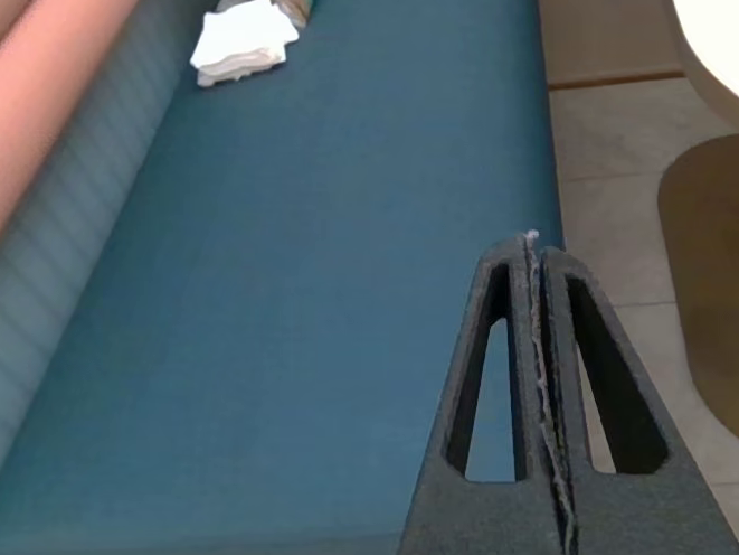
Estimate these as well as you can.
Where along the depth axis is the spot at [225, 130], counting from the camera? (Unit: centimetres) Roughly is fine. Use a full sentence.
From where the picture was taken, the spot at [225, 130] is about 98 centimetres away.
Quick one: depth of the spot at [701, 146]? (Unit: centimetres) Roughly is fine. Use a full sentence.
The spot at [701, 146] appears at a camera distance of 139 centimetres.
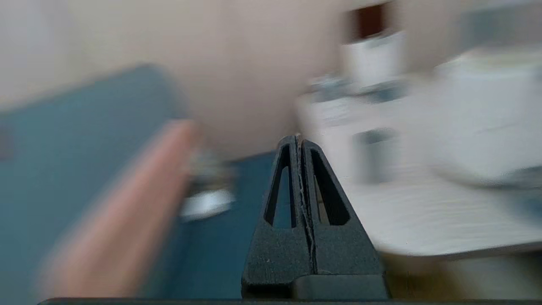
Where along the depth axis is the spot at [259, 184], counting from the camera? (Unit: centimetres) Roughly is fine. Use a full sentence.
From where the picture was taken, the spot at [259, 184] is about 138 centimetres away.
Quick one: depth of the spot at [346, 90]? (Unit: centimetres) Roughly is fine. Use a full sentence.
The spot at [346, 90] appears at a camera distance of 139 centimetres.
